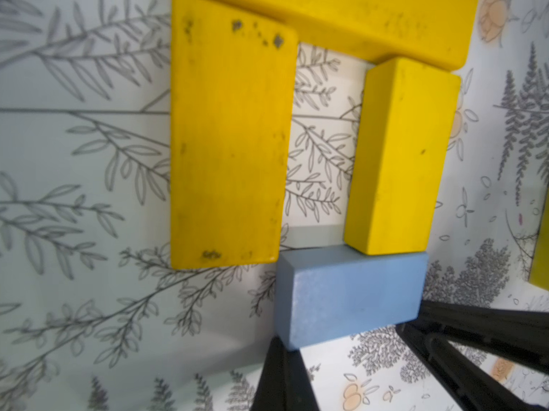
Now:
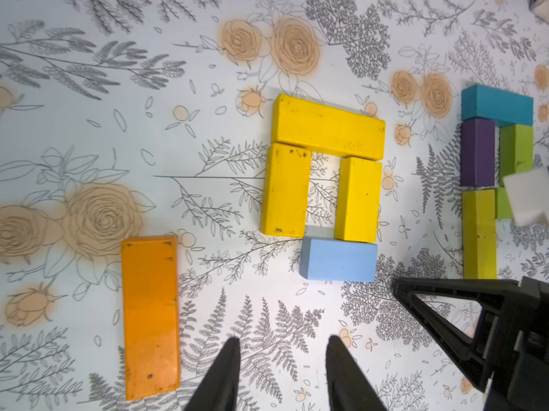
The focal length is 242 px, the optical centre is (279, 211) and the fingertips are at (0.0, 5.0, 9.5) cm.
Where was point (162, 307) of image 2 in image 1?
out of view
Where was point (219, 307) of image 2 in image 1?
out of view
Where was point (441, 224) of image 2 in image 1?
[519, 197]
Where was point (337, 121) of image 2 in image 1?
out of view
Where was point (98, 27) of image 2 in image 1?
out of view
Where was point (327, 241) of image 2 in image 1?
[332, 267]
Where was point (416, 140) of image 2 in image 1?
[513, 32]
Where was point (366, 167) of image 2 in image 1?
[430, 85]
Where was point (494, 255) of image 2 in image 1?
out of view
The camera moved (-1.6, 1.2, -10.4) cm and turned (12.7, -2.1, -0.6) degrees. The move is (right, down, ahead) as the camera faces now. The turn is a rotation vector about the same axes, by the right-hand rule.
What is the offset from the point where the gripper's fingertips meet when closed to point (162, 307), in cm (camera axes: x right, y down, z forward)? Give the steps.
Match in image 1: out of view, so can't triangulate
Depth by eye: about 14.3 cm
Right of the camera: about -6.9 cm
Down from the camera: about 5.3 cm
Offset = (right, down, depth) - fingertips = (-6.9, 5.3, 14.3) - (0.0, 5.0, 9.5) = (-6.9, 0.3, 4.8) cm
Between the fingers? no
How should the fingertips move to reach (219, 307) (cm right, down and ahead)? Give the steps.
Match in image 1: out of view, so can't triangulate
Depth by eye: about 16.7 cm
Right of the camera: about -4.1 cm
Down from the camera: about 6.3 cm
Offset = (right, down, depth) - fingertips = (-4.1, 6.3, 16.7) - (0.0, 5.0, 9.5) = (-4.1, 1.3, 7.2) cm
Between the fingers? no
